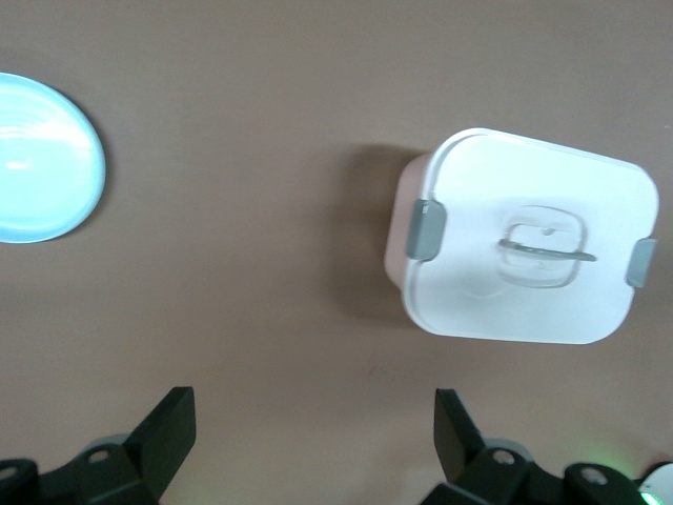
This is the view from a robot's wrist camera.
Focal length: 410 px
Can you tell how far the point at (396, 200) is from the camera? Looks like 0.563 meters.
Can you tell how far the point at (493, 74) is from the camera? Looks like 0.581 meters.
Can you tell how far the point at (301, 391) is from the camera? Looks like 0.613 meters.
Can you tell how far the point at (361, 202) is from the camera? Looks like 0.574 meters.
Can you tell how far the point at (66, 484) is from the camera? Looks like 0.100 meters.
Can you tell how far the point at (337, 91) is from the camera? Looks like 0.534 meters.
